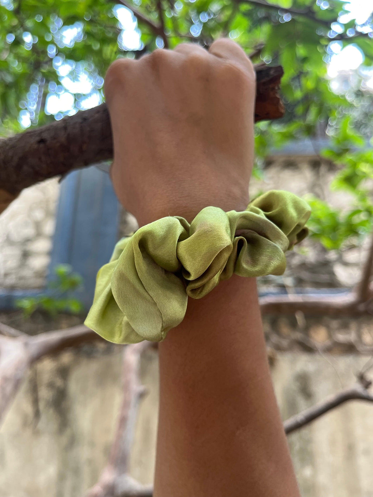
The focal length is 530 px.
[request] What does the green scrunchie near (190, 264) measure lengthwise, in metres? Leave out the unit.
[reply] 0.120
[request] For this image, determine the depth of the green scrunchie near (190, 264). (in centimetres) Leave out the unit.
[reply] 25.1
